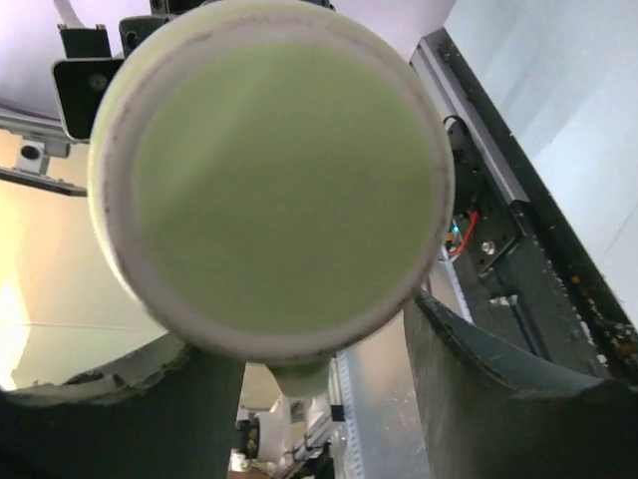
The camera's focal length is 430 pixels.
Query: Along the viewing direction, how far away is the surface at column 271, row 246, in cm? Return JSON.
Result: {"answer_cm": 7.1}
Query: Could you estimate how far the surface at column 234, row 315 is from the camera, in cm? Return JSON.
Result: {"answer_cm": 7.2}
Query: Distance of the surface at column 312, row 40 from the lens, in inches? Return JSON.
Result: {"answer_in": 2.6}
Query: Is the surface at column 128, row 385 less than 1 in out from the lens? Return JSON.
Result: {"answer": false}
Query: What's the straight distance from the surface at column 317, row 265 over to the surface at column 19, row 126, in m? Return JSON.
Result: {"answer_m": 0.750}
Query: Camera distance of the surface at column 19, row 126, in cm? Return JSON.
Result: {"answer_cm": 64.7}
